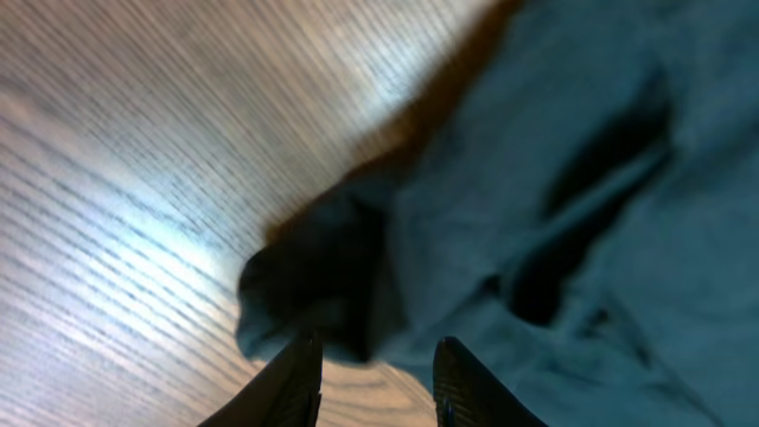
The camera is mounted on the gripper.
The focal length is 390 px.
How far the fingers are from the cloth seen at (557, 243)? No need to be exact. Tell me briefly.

roughly 12 cm

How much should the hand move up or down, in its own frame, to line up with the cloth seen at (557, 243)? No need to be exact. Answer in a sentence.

The gripper should go 2 cm down.

